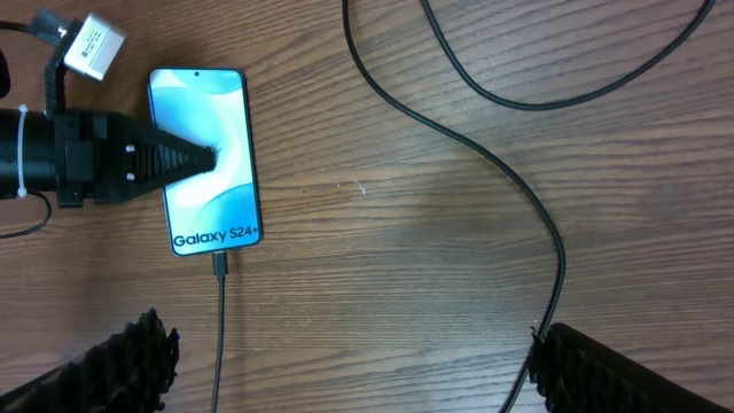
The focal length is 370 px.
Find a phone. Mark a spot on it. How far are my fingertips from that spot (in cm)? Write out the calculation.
Where the fingertips would meet: pixel (362, 342), depth ≈ 9.5 cm
Phone: pixel (197, 95), depth ≈ 32.3 cm
Forward = object depth − fingertip depth = 32.3 − 9.5 = 22.8 cm
Right of the fingertips ≈ -14.4 cm
Down from the fingertips ≈ -13.0 cm
Straight-line distance = √(forward² + right² + down²) = √(22.8² + (-14.4)² + (-13.0)²) = 29.9 cm
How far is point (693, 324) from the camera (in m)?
0.267
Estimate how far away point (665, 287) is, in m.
0.268
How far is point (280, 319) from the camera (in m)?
0.357
